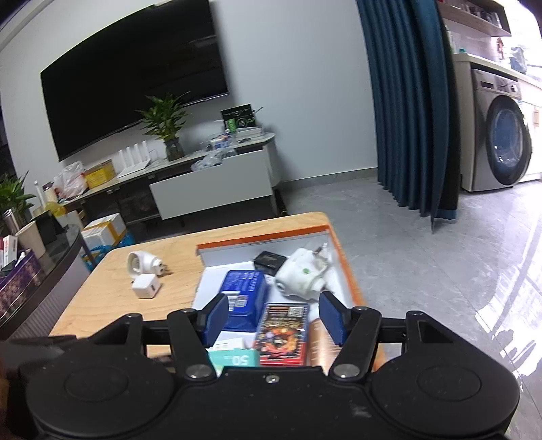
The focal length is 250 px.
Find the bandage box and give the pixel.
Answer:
[234, 358]

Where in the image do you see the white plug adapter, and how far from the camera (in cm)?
(300, 277), 31.5 cm

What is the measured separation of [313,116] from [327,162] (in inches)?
13.19

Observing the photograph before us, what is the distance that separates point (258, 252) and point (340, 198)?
1187 millimetres

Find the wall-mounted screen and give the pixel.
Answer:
(132, 74)

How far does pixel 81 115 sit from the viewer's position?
4.043ft

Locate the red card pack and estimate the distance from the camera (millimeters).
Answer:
[283,333], 276 millimeters

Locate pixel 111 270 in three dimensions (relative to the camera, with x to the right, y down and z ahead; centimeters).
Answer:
(-38.1, 7.8, 50.9)

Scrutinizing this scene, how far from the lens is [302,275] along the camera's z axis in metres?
0.316

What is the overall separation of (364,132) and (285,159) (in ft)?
1.901

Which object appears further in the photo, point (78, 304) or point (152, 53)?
point (152, 53)

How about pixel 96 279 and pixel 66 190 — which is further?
pixel 66 190

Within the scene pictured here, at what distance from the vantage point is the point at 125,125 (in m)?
1.335

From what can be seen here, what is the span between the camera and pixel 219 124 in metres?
1.478

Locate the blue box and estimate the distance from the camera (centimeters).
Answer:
(244, 292), 32.4 centimeters

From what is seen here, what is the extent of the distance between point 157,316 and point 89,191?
1.442 m

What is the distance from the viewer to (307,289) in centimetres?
31.2

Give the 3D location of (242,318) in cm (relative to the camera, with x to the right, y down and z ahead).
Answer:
(-3.6, 9.9, 29.7)

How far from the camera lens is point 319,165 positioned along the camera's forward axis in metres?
1.655

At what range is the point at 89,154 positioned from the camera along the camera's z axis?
1.428 metres

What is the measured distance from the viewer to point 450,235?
97.4 centimetres

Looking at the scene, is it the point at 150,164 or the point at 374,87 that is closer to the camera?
the point at 374,87

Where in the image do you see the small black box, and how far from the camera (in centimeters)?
[269,260], 39.3 centimeters
